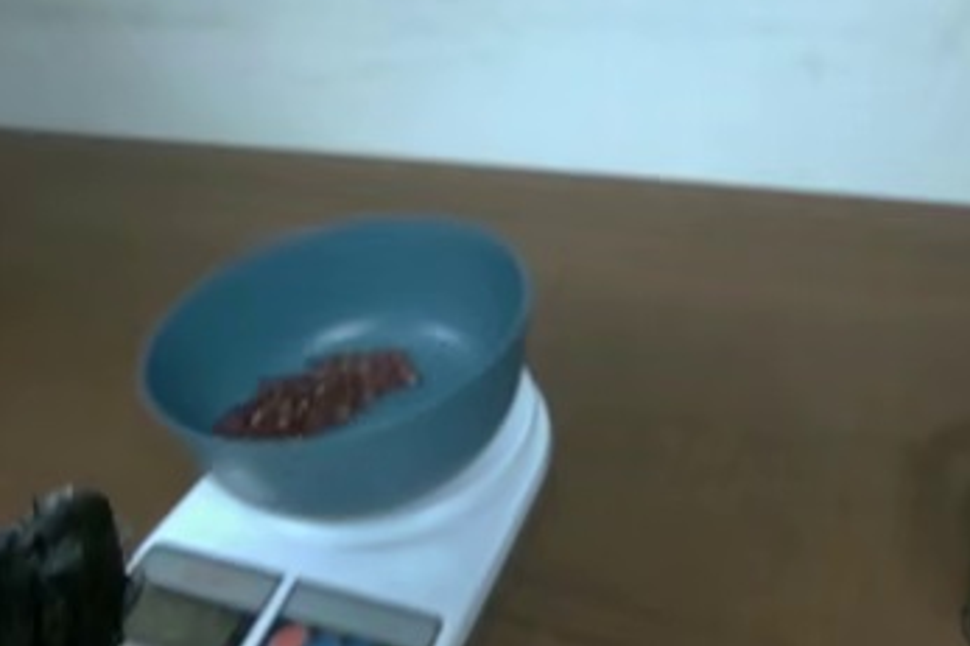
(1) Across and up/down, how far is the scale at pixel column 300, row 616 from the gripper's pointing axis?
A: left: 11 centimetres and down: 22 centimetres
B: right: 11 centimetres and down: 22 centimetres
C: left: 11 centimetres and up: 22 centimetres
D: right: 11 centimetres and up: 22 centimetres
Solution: A
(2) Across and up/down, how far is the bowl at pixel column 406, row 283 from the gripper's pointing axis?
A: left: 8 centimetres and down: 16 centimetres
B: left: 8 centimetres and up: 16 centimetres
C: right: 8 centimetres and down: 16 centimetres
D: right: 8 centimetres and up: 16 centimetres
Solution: A
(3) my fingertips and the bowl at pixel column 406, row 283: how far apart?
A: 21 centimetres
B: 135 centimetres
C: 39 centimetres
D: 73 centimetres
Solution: C
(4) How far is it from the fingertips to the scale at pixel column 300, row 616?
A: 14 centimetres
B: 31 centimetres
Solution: B
